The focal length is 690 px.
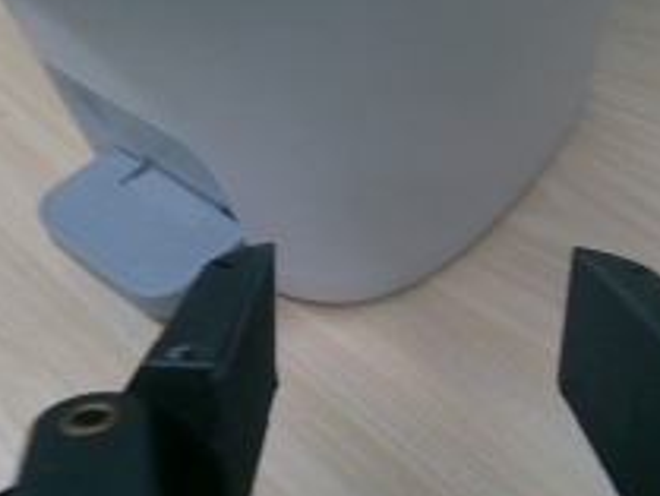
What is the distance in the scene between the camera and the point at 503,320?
216mm

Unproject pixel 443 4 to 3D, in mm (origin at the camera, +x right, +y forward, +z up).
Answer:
(25, 148, 53)

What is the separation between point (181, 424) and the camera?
72 millimetres

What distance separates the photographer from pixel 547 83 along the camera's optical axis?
0.670 ft

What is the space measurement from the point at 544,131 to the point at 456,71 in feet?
0.242

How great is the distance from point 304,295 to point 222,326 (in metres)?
0.140

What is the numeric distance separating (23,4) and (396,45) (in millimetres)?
98

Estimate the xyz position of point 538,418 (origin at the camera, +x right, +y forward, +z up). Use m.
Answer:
(0.060, 0.197, -0.049)

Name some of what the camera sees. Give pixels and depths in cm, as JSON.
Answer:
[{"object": "grey foot pedal", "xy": [140, 235], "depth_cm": 21.0}]

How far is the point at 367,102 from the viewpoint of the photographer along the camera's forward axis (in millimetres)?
159

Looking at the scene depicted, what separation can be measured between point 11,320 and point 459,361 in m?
0.149

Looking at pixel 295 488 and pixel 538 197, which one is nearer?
pixel 295 488

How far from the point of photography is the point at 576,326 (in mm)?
99

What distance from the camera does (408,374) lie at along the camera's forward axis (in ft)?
0.686

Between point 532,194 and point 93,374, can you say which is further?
point 532,194

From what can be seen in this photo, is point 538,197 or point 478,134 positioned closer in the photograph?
point 478,134

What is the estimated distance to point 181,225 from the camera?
211 millimetres

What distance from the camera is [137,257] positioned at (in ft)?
0.674
